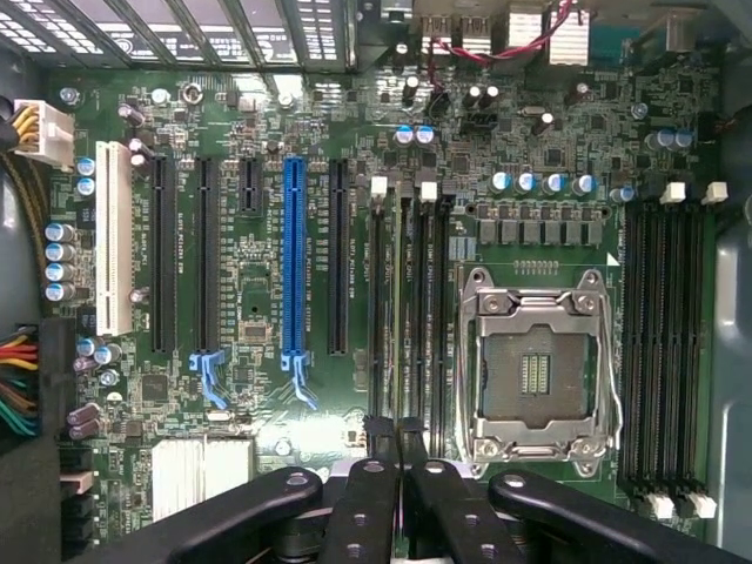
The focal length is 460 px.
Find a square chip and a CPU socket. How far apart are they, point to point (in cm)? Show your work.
Square chip: at (153, 382), depth ~ 21.9 cm
CPU socket: at (536, 398), depth ~ 22.3 cm
Offset across the image ~ 18.4 cm
Depth offset = 22.3 - 21.9 = 0.4 cm
Total distance = sqrt(offset across the image**2 + depth offset**2) = sqrt(18.4**2 + 0.4**2) = 18.4 cm
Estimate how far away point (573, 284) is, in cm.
22.5
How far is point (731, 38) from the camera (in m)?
0.214
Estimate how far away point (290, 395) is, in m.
0.222
